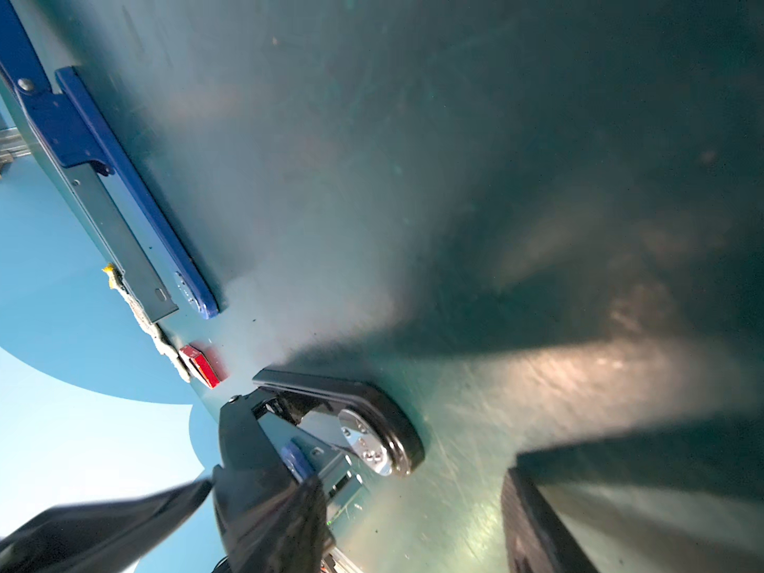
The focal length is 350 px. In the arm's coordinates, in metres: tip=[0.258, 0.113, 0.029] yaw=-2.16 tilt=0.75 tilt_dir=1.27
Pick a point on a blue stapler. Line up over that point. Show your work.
Blue stapler: pixel (119, 180)
Spot straight below the gripper: (448, 433)
Gap right in the picture: about -0.231 m
Gap up in the picture: about 0.016 m
Picture right, in the arm's axes = (cos(yaw), sin(yaw)) = (cos(-2.16), sin(-2.16)) = (-0.556, -0.831)
Picture up, in the arm's axes = (-sin(yaw), cos(yaw)) = (0.831, -0.556)
Move = gap right * picture right + gap up * picture up = -0.231 * (-0.556, -0.831) + 0.016 * (0.831, -0.556) = (0.142, 0.183) m
Target = tip + move = (0.258, 0.113) + (0.142, 0.183) = (0.400, 0.296) m
Distance to move = sqrt(0.142^2 + 0.183^2) = 0.232 m
Lined up before moving (within 0.02 m)? 0.232 >= 0.02, so no
